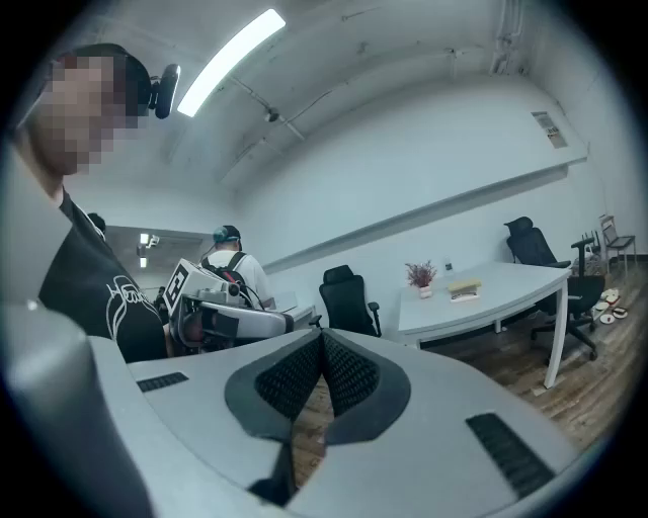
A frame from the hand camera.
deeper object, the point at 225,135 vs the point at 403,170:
The point at 225,135
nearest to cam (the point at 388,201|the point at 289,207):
The point at 388,201
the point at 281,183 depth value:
2.07 meters
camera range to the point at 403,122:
1.29 meters
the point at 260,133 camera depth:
1.69 meters
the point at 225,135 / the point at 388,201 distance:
2.40 meters
